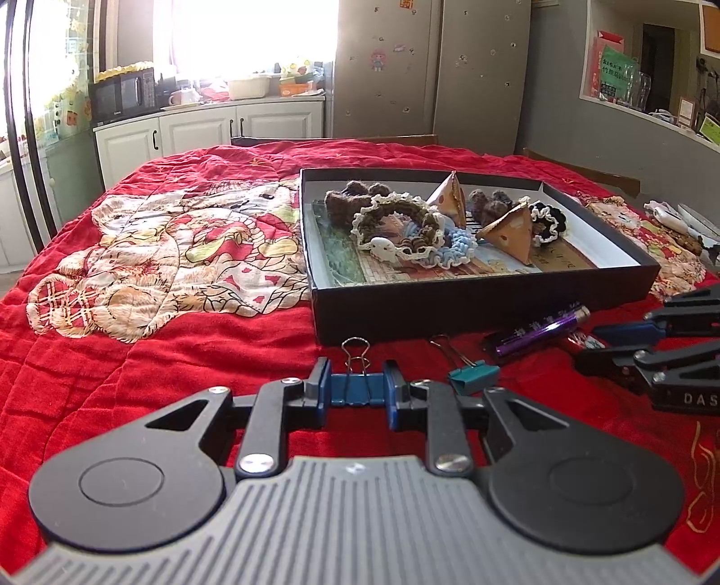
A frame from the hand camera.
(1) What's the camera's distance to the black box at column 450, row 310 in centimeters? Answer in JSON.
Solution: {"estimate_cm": 18.8}
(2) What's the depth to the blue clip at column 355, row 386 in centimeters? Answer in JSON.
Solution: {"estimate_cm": 12.4}
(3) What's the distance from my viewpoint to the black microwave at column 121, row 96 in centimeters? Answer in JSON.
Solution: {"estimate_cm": 128.2}
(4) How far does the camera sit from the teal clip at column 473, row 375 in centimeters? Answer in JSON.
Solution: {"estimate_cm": 16.6}
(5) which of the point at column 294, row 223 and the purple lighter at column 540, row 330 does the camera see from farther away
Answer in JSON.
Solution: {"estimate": "point at column 294, row 223"}
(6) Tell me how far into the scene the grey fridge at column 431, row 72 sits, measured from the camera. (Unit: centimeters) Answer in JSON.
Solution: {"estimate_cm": 120.4}
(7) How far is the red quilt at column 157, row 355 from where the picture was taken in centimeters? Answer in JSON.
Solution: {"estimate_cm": 17.0}
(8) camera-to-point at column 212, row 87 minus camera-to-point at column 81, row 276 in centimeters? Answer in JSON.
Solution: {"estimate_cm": 135.2}
